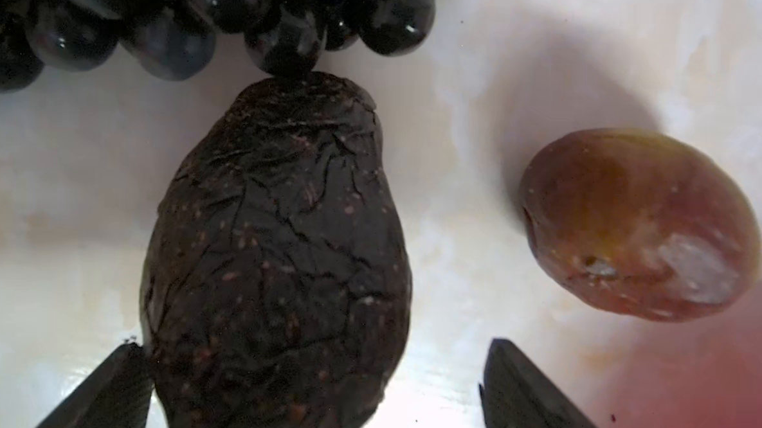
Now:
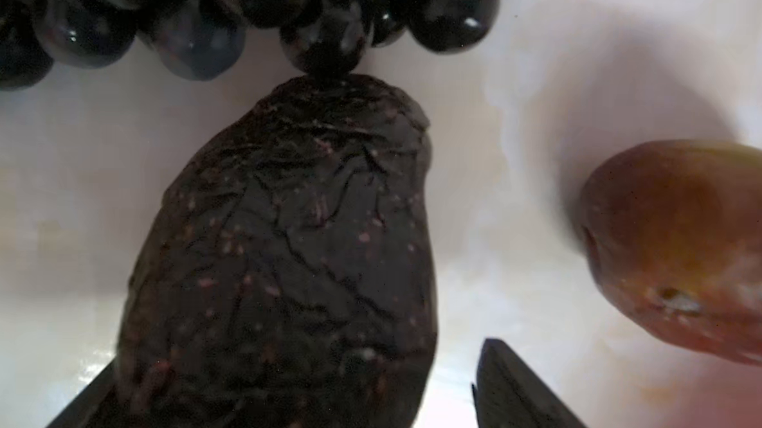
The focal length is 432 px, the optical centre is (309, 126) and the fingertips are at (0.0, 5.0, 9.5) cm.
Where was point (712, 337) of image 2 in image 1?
[628, 298]
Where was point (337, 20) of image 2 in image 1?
[293, 27]
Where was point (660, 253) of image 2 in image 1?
[580, 225]
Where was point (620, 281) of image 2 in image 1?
[551, 252]
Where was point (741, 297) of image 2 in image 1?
[644, 259]
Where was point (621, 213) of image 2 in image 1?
[551, 193]
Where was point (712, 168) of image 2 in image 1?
[622, 150]
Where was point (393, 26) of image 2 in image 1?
[348, 32]
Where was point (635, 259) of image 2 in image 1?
[561, 232]
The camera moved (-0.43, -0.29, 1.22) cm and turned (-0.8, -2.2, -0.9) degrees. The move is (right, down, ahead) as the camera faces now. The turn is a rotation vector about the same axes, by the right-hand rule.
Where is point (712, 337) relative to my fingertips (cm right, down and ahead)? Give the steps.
In image 1: (628, 298)
Lens distortion: small
Corrected for the turn = (628, 298) rotated by (0.8, 2.2, 0.9) degrees = (650, 301)
Disparity in x = 650 − 712 = -62 px
Pixels from centre = 650 − 309 = 341 px
Depth = (focal length × move right − pixels from centre × move ahead) / disparity = (432 × (-0.43) − 341 × 1.22) / (-62) = (-185.76 − 416.02) / (-62) = -601.78 / (-62) = 9.7 cm
Right of the camera ≈ 9.1 cm
Down from the camera ≈ 4.5 cm
Offset = (right, down, depth) − fingertips = (9.1, 4.5, 9.7) − (0.0, 5.0, 9.5) = (9.1, -0.5, 0.2) cm
Between the fingers? no
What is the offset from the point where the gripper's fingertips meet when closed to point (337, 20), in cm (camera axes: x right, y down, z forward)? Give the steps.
In image 1: (293, 27)
Lens distortion: small
Corrected for the turn = (293, 27) rotated by (0.8, 2.2, 0.9) degrees = (311, 21)
Disparity in x = 311 − 337 = -26 px
Pixels from centre = 311 − 309 = 2 px
Depth = (focal length × move right − pixels from centre × move ahead) / disparity = (432 × (-0.43) − 2 × 1.22) / (-26) = (-185.76 − 2.44) / (-26) = -188.2 / (-26) = 7.2 cm
Right of the camera = (x − centre x) × depth / focal length = (337 − 309) × 7.2 / 432 = 0.5 cm
Down from the camera = (y − centre y) × depth / focal length = (20 − 126) × 7.2 / 432 = -1.8 cm
Offset = (right, down, depth) − fingertips = (0.5, -1.8, 7.2) − (0.0, 5.0, 9.5) = (0.5, -6.8, -2.3) cm
Between the fingers? no
